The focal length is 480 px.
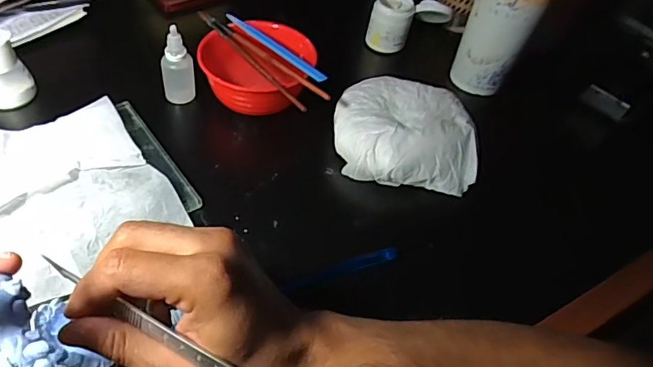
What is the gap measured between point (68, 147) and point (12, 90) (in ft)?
0.396

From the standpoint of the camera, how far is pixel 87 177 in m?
0.370

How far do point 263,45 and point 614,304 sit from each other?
0.360m

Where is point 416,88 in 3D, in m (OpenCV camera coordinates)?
(0.082, -0.089, 0.483)

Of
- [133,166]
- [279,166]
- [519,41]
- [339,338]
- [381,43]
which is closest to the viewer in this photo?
[339,338]

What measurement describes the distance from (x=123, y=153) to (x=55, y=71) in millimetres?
223

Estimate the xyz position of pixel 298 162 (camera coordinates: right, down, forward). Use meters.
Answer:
(-0.028, -0.018, 0.441)

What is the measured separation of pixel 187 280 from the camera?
21.1cm

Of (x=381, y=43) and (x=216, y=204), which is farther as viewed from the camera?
(x=381, y=43)

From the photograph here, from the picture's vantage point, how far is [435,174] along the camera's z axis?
1.423 feet

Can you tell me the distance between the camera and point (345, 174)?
443 mm

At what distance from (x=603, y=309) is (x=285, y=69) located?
31.9 centimetres

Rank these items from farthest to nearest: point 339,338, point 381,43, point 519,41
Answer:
point 381,43 > point 519,41 > point 339,338

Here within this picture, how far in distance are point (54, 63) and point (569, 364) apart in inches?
22.36

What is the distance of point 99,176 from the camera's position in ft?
1.214

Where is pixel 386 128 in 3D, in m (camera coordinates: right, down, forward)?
(0.049, -0.046, 0.427)

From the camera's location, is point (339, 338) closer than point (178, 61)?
Yes

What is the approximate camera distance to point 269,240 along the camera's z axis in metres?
0.380

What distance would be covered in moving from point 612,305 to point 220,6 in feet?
1.687

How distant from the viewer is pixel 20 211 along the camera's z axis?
34.6 centimetres

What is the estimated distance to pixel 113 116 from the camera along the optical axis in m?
0.418

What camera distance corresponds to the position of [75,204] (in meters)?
0.357

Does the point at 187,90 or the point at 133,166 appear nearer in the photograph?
the point at 133,166
